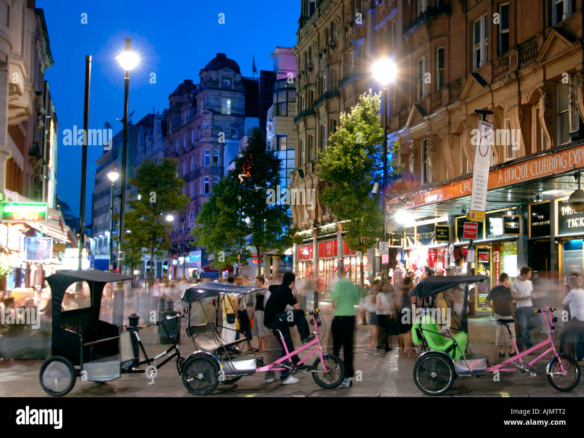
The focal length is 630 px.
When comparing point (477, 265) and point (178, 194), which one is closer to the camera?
point (477, 265)

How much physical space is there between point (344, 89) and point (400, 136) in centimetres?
1100

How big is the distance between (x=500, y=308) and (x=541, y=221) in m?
8.51

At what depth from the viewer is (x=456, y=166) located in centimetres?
2717

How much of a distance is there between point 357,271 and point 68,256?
110 feet

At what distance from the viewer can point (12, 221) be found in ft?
70.6

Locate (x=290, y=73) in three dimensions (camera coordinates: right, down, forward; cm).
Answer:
(-20, -1567, 6781)

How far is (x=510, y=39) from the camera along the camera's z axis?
76.4 ft

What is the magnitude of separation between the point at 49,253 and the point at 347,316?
2187 cm

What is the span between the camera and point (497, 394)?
10.0 metres

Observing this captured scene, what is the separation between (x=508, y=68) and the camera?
917 inches

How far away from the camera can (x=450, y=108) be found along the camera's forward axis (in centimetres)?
2742

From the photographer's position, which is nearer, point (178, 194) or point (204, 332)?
point (204, 332)

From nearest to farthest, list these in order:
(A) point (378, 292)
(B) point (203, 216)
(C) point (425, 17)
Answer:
(A) point (378, 292)
(C) point (425, 17)
(B) point (203, 216)

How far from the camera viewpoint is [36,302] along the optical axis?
699 inches

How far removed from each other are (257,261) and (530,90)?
32591 millimetres

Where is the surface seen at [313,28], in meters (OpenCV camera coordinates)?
(1.69, -15.29, 50.41)

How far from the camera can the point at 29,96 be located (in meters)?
26.1

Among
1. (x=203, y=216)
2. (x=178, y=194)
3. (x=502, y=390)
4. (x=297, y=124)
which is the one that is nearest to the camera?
(x=502, y=390)

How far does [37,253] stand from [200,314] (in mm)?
12025

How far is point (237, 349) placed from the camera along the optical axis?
1131 cm

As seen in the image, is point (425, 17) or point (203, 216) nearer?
point (425, 17)

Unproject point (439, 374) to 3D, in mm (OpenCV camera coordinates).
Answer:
(2359, 2488, 10075)
